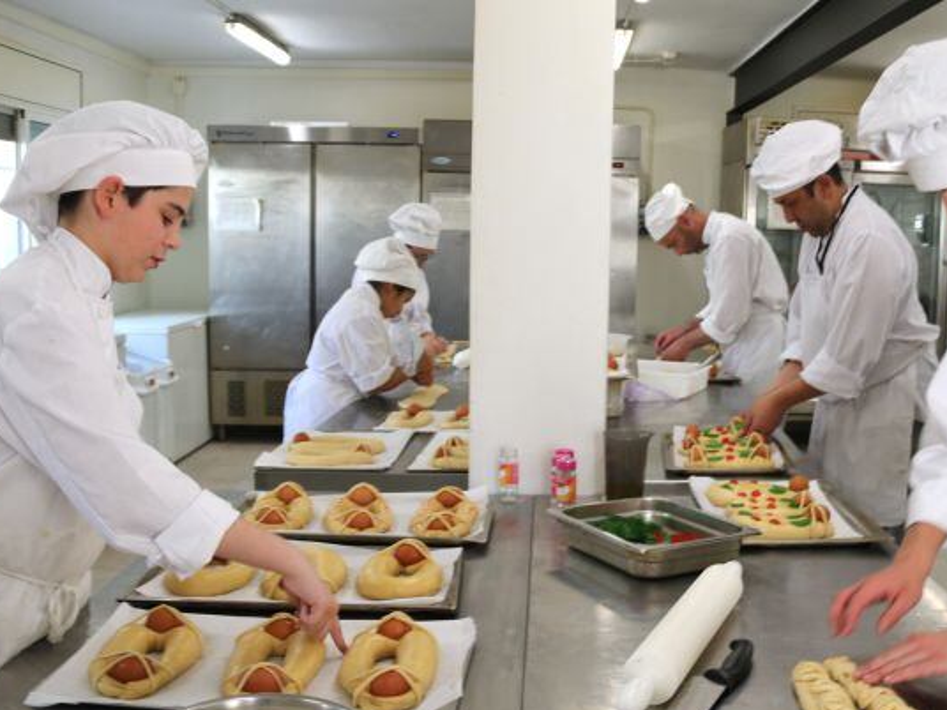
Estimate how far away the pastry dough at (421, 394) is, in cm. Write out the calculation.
Edge pixels: (400, 401), (447, 393)
Real size ≈ 15.5 cm
Apparent size = √((447 − 400)² + (401 − 393)²) = 48 px
Focal length ≈ 1080 px
Distance from the camera = focal length × real size / apparent size = 1080 × 15.5 / 48 = 348.8 cm
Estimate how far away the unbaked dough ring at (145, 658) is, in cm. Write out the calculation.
Edge pixels: (93, 689), (193, 623)
Real size ≈ 16.4 cm
Apparent size = √((193 − 93)² + (689 − 623)²) = 120 px
Distance from the camera = focal length × real size / apparent size = 1080 × 16.4 / 120 = 147.6 cm
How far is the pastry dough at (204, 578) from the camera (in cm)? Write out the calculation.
Edge pixels: (167, 591), (255, 570)
Real size ≈ 14.9 cm
Apparent size = √((255 − 167)² + (591 − 570)²) = 90 px
Distance from the camera = focal length × real size / apparent size = 1080 × 14.9 / 90 = 178.8 cm
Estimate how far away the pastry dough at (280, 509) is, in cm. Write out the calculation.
Edge pixels: (246, 511), (314, 511)
Real size ≈ 14.0 cm
Apparent size = 314 − 246 = 68 px
Distance from the camera = focal length × real size / apparent size = 1080 × 14.0 / 68 = 222.4 cm
